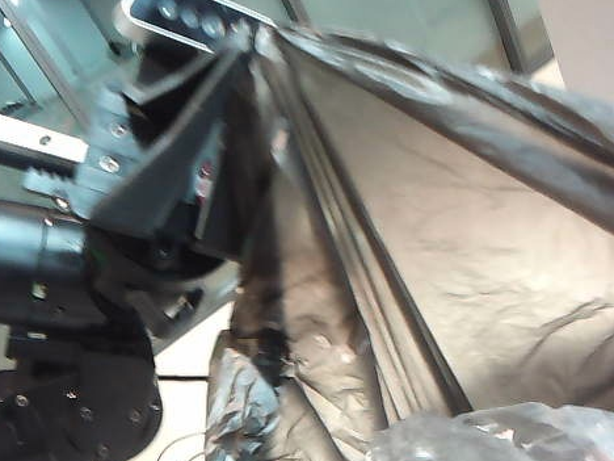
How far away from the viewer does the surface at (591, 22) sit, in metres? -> The depth is 0.608 metres.
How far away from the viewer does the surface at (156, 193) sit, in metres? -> The depth is 0.197 metres.
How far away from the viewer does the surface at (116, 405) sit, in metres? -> The depth is 0.299 metres.
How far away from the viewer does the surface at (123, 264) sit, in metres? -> The depth is 0.240 metres.
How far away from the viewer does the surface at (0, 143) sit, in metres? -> The depth is 0.210 metres.
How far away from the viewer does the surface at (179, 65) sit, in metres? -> The depth is 0.262 metres.
